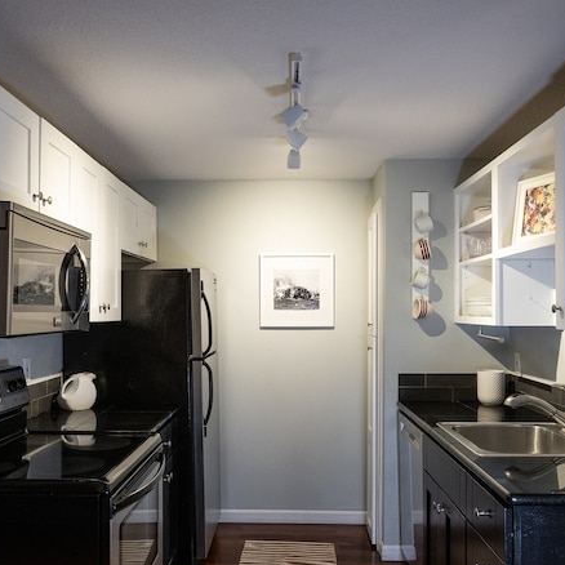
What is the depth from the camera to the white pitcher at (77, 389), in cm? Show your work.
Opposite edges: (58, 394), (97, 394)
Physical size parallel to the image plane ≈ 20.4 cm
Size in the image = 97 - 58 = 39 px
Focal length ≈ 580 px
Depth = focal length × physical size / size in the image = 580 × 20.4 / 39 = 303.4 cm
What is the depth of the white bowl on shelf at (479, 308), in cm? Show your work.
Opposite edges: (464, 306), (492, 306)
Physical size parallel to the image plane ≈ 14.7 cm
Size in the image = 492 - 464 = 28 px
Depth = focal length × physical size / size in the image = 580 × 14.7 / 28 = 304.5 cm
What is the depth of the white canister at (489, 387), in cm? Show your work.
Opposite edges: (491, 368), (491, 406)
Physical size parallel to the image plane ≈ 20.8 cm
Size in the image = 406 - 368 = 38 px
Depth = focal length × physical size / size in the image = 580 × 20.8 / 38 = 317.5 cm
